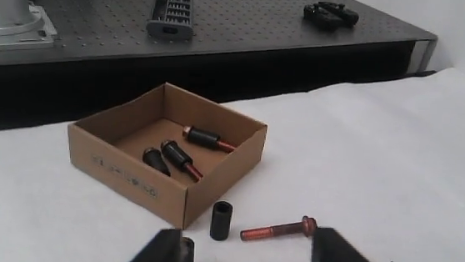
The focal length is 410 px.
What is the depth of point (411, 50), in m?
0.837
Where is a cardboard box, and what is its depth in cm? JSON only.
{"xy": [125, 173], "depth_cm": 38.5}
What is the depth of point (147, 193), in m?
0.380
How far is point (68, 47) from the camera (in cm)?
53.4
